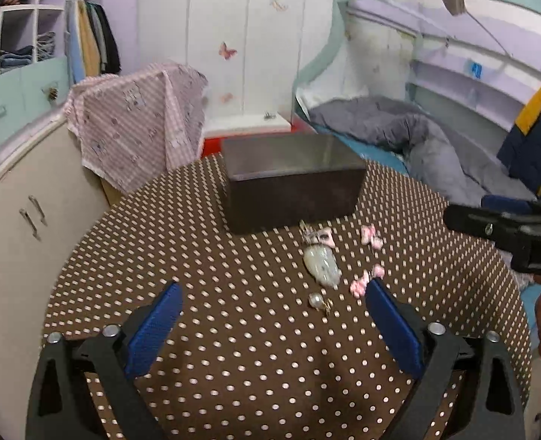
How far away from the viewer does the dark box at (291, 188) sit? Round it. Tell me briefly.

21 cm or so.

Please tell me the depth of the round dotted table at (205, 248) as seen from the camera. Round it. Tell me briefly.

Looks like 22 cm.

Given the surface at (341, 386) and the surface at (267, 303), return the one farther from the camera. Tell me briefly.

The surface at (267, 303), by depth.

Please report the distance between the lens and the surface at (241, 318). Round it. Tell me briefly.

About 17 cm from the camera.

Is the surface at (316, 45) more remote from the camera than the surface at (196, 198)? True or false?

true

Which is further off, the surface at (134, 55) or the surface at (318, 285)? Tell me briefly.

Farther: the surface at (134, 55)

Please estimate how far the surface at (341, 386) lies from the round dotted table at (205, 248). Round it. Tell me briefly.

~17 cm

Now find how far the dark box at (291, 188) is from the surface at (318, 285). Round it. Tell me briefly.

Best guess: 9 cm.

